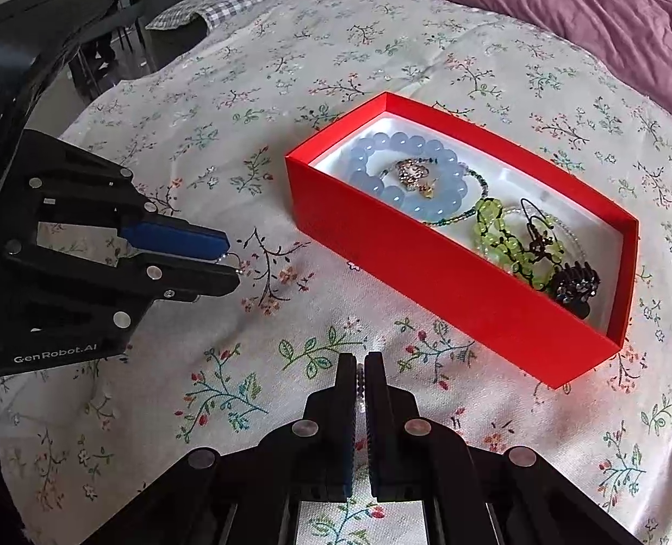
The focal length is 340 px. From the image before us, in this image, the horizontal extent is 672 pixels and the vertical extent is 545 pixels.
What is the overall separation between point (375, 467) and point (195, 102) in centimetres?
37.7

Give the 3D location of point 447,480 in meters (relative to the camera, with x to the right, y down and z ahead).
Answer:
(0.023, 0.044, 0.058)

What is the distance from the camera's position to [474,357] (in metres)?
0.150

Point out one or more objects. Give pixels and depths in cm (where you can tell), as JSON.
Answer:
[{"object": "red box", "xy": [441, 274], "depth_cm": 14.2}, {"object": "green bead bracelet", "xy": [506, 233]}, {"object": "purple quilt", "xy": [659, 49]}, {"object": "blue bead bracelet", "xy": [409, 172]}]

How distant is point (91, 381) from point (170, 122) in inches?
10.48

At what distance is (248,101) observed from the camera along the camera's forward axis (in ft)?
0.956

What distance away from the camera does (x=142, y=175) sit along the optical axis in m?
0.240

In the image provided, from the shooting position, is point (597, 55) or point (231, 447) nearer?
point (231, 447)

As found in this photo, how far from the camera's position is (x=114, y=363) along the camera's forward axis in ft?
0.490

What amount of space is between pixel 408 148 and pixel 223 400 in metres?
0.171

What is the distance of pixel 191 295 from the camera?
14.2cm

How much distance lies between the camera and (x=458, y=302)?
14.6 centimetres

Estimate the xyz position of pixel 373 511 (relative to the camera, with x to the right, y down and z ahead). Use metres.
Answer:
(0.014, 0.101, 0.114)

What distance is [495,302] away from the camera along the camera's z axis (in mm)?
129

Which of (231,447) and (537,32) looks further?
(537,32)

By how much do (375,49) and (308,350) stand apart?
0.361 m

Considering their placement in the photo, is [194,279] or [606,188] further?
[606,188]

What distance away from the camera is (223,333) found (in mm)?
170
